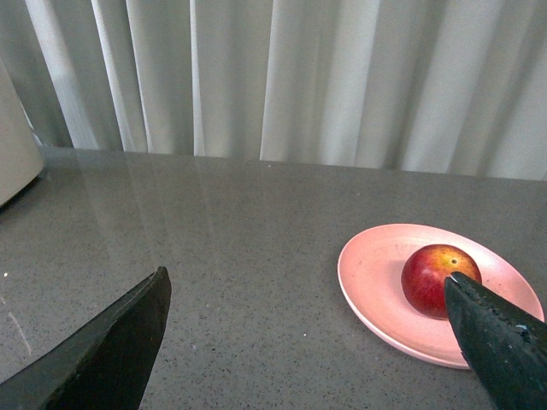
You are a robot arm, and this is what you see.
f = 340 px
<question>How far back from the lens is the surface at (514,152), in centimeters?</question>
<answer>68.5</answer>
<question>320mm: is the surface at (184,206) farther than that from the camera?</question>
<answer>Yes.</answer>
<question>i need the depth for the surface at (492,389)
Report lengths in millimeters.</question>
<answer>81</answer>
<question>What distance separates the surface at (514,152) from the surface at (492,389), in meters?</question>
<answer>0.762</answer>
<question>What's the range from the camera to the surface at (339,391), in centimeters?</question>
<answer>31.4</answer>
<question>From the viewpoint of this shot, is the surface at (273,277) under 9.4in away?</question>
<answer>No.</answer>
